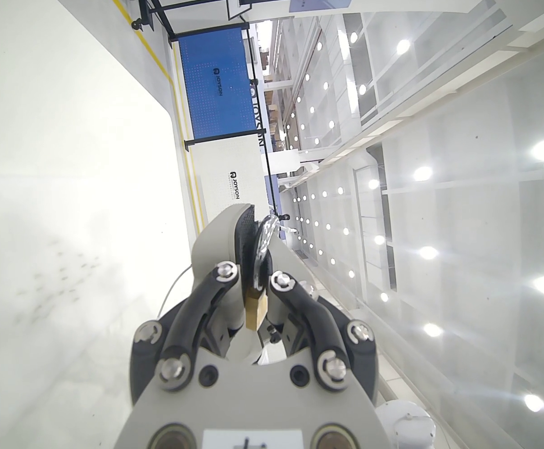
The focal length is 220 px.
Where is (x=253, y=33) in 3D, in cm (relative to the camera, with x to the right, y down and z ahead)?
(-28.2, -293.9, 319.6)

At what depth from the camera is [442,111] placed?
3441 mm

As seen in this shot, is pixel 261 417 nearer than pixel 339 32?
Yes

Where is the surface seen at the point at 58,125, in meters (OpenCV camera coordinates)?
(-0.249, -0.116, 0.222)

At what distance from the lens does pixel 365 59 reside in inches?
164.05

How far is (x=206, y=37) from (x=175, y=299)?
369.0 centimetres

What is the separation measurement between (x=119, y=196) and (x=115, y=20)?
2.190m

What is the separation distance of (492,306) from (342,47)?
5.373m

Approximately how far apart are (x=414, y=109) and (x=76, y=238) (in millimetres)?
4734

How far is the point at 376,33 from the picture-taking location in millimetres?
3833

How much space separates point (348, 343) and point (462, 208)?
14.808 feet

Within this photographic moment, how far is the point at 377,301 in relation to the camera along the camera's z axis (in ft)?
17.310

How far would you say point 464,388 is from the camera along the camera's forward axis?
3.648 meters

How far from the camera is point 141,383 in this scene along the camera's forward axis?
0.059 meters

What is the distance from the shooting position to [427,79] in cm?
327.8

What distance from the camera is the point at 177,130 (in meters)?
2.754

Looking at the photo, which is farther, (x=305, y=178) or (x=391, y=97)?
(x=305, y=178)

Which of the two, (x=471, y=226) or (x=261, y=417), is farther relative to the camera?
(x=471, y=226)

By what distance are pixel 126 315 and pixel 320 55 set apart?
21.015ft

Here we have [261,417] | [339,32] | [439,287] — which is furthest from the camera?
[339,32]

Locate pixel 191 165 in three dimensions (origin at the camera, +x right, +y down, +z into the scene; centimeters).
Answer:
(-115.9, -85.5, 302.2)

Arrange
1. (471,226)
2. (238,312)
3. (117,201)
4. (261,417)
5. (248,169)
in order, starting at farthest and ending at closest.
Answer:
(471,226) → (248,169) → (117,201) → (238,312) → (261,417)

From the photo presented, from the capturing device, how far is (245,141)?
3025 mm
